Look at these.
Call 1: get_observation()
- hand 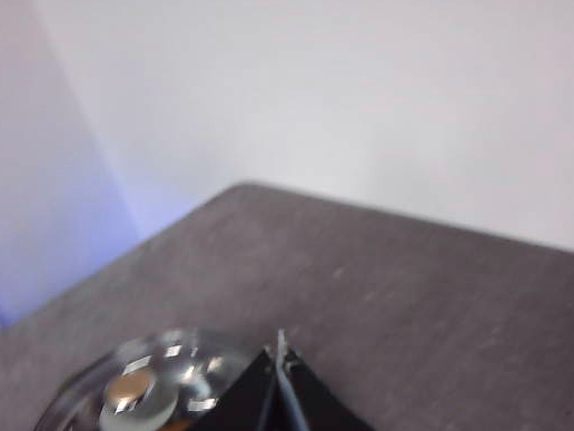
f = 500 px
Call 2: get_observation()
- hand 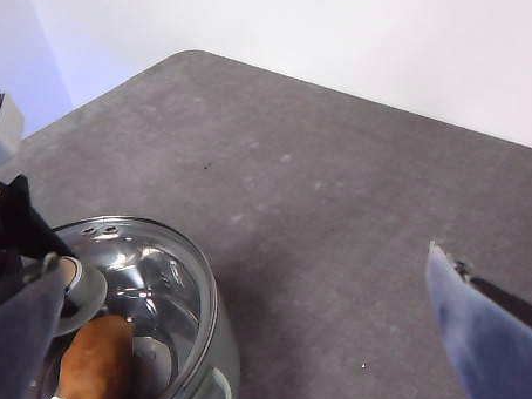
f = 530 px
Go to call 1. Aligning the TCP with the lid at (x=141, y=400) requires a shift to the left.
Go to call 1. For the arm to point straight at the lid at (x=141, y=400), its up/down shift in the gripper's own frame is 18.7 centimeters down.
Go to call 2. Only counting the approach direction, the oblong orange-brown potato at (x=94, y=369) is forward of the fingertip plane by 23.6 centimeters.
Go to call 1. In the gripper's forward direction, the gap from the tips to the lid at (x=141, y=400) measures 23.7 centimeters.
